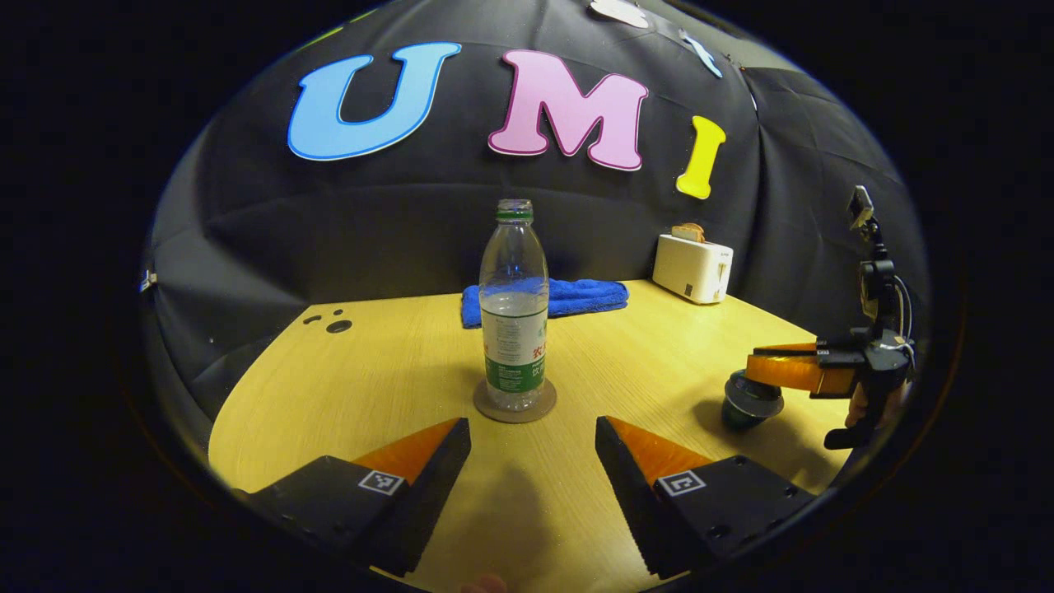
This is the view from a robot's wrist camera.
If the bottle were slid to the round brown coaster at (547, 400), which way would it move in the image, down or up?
down

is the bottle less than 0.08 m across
yes

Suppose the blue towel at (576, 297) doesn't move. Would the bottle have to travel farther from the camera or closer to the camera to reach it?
farther

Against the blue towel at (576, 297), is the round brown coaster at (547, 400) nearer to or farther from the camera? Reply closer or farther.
closer

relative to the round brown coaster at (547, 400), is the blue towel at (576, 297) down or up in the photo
up

